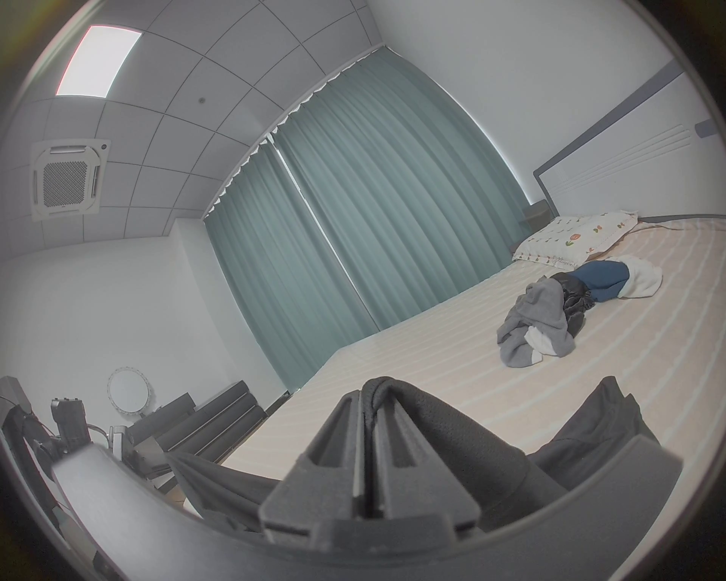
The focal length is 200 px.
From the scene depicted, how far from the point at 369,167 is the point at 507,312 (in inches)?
61.72

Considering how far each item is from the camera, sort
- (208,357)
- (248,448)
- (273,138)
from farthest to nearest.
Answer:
(208,357) > (273,138) > (248,448)

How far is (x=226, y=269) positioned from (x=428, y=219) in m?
2.597

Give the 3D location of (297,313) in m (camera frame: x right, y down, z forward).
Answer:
(-0.716, 0.245, 2.091)

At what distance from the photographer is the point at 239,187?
6.814 feet

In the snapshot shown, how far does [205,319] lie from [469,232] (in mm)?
3001

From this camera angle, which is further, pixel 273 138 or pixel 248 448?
pixel 273 138

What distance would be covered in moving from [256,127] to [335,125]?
0.959 meters

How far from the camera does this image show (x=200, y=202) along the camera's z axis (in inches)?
82.66

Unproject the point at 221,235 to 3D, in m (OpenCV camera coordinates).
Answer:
(-1.974, -0.772, 2.322)

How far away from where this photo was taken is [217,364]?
2.073 m

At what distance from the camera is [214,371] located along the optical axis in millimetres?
1992

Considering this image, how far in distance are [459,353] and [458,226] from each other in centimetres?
119.7

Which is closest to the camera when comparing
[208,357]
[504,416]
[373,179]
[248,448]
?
[504,416]

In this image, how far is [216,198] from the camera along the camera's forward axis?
222.4cm

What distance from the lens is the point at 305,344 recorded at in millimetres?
2140

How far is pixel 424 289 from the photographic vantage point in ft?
5.310

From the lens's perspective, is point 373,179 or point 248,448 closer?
point 248,448

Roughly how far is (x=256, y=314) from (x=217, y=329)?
52.4 centimetres

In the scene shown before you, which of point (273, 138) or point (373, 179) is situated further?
point (273, 138)

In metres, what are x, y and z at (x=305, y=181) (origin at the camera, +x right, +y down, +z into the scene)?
(-0.570, -1.096, 1.771)

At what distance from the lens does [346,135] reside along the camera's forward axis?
5.100 ft

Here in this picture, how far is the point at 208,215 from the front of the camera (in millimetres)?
2385
